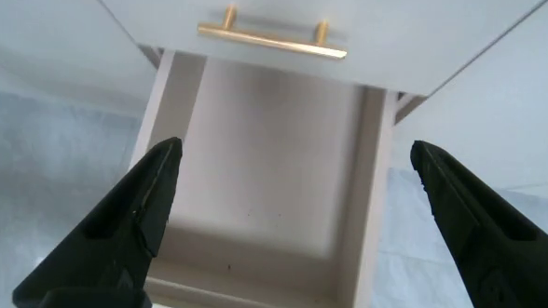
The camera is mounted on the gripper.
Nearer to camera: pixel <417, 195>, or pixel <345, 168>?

pixel <345, 168>

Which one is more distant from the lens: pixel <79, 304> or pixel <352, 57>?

pixel <352, 57>

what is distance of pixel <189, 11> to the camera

33.2 centimetres

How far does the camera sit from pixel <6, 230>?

96.4 centimetres

